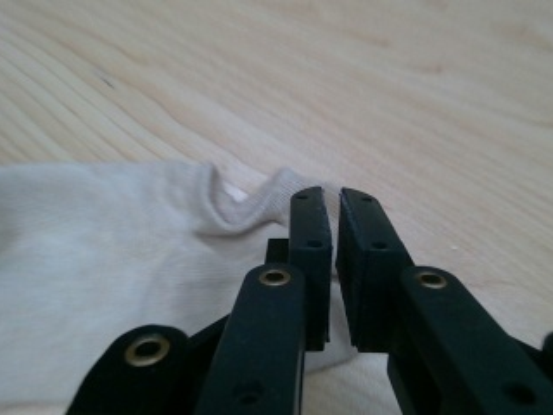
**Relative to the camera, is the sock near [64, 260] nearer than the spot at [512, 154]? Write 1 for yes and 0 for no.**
1

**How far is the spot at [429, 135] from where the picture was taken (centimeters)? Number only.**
16.9

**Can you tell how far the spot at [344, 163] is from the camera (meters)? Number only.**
0.160

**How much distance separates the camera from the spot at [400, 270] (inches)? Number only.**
2.8

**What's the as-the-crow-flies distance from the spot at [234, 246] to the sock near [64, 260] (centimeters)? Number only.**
5.9

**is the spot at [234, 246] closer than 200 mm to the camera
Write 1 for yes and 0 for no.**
1

